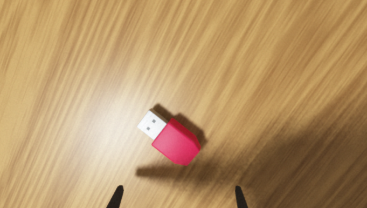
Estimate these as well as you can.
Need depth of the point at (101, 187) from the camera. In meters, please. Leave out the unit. 0.151
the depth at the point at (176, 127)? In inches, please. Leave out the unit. 4.9
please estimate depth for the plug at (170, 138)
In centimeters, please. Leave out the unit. 12.6
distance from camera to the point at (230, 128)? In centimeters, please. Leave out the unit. 13.0
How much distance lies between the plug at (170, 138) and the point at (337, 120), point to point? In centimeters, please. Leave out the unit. 8.5
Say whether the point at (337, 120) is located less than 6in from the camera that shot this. yes
